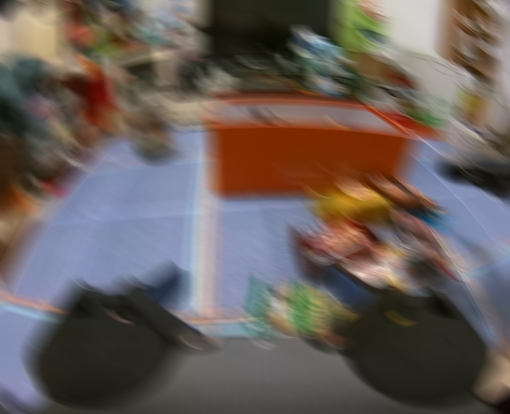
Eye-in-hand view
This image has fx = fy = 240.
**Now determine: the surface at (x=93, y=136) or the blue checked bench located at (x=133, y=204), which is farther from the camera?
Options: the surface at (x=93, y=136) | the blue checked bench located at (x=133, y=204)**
the surface at (x=93, y=136)

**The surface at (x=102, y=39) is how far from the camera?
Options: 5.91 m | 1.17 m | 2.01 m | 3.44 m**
1.17 m

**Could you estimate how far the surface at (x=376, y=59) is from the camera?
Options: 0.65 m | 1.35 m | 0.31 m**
1.35 m

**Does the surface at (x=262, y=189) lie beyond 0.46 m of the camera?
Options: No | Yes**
No

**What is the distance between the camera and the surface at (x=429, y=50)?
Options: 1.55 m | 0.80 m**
1.55 m

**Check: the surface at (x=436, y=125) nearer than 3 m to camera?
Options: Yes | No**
Yes

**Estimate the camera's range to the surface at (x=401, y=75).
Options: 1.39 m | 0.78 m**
1.39 m

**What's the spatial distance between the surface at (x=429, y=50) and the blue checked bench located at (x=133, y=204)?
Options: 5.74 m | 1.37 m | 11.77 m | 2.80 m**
2.80 m

